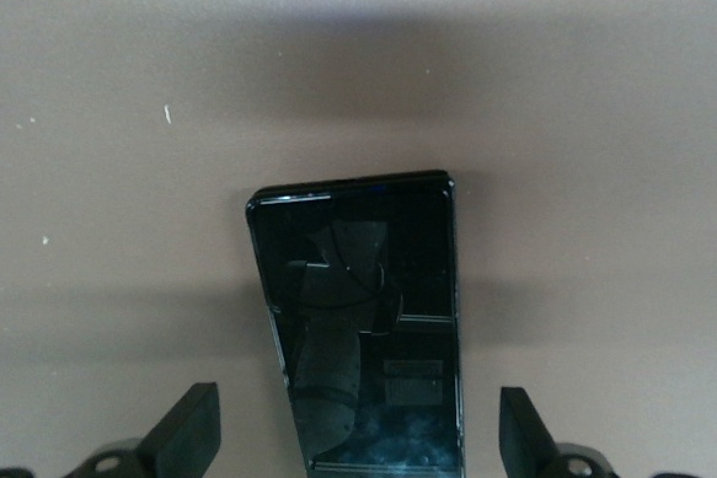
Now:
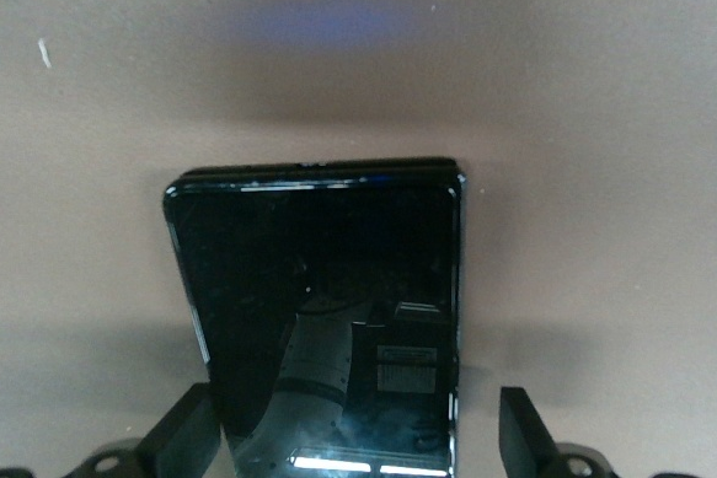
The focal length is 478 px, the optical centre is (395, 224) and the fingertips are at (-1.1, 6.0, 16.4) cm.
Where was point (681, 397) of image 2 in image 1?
[625, 340]
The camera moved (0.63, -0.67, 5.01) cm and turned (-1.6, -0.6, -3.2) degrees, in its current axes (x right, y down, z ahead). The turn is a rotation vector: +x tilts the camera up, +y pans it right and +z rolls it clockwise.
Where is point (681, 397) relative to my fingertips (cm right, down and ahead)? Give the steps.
Same point in image 1: (625, 340)
Lens distortion: small
With the camera's turn undone = (625, 340) rotated by (1.6, 0.6, 3.2) degrees = (623, 339)
Parallax in x = 623 - 681 = -58 px
Pixels from centre = 623 - 395 = 228 px
Depth = (focal length * move right - pixels from centre * move ahead) / parallax = (478 * 0.63 - 228 * 5.01) / (-58) = (301.14 - 1142.28) / (-58) = -841.14 / (-58) = 14.5 cm
Right of the camera = (x - centre x) * depth / focal length = (681 - 395) * 14.5 / 478 = 8.7 cm
Down from the camera = (y - centre y) * depth / focal length = (397 - 224) * 14.5 / 478 = 5.2 cm
Offset = (right, down, depth) - fingertips = (8.7, 5.2, 14.5) - (-1.1, 6.0, 16.4) = (9.8, -0.8, -1.9) cm
Would the fingertips close on that exact spot? no
